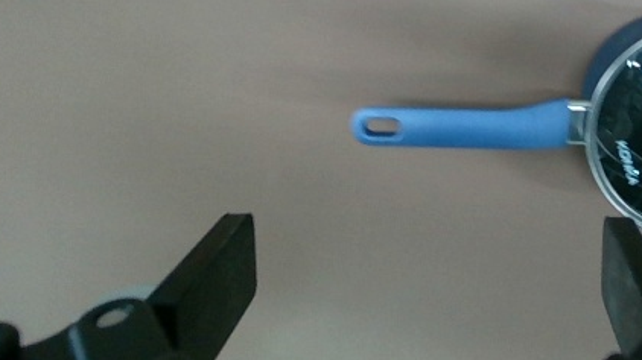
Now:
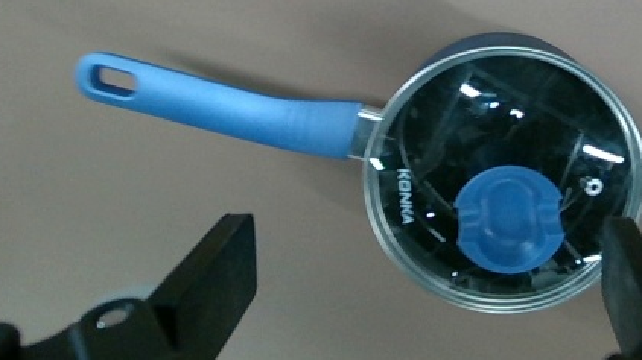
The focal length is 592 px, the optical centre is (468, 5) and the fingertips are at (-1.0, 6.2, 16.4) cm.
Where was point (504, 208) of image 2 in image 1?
out of view
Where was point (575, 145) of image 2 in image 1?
out of view
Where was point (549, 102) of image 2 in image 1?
out of view
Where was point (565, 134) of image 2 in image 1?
out of view
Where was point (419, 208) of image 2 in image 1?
[638, 170]
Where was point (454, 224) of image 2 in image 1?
out of view
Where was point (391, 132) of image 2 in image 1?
[602, 116]
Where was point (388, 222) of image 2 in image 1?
[615, 188]
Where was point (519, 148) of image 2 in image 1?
out of view
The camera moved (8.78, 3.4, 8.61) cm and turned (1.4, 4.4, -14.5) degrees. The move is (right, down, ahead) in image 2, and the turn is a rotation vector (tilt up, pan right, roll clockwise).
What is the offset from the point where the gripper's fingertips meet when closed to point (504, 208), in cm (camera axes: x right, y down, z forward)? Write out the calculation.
In image 1: out of view, so can't triangulate
Depth ≈ 32.2 cm
Right of the camera ≈ 2.0 cm
Down from the camera ≈ 11.2 cm
From the fingertips = (right, down, depth) - fingertips = (2.0, 11.2, 32.2) - (-1.0, 6.2, 16.4) = (3.0, 5.0, 15.8) cm
Would the fingertips close on that exact spot? no
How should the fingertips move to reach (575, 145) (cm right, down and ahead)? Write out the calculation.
In image 1: out of view, so can't triangulate
Depth ≈ 35.7 cm
Right of the camera = (x - centre x) · depth / focal length = (575 - 468) · 35.7 / 592 = 6.5 cm
Down from the camera = (y - centre y) · depth / focal length = (145 - 5) · 35.7 / 592 = 8.4 cm
From the fingertips = (right, down, depth) - fingertips = (6.5, 8.4, 35.7) - (-1.0, 6.2, 16.4) = (7.5, 2.2, 19.3) cm
Would the fingertips close on that exact spot? no
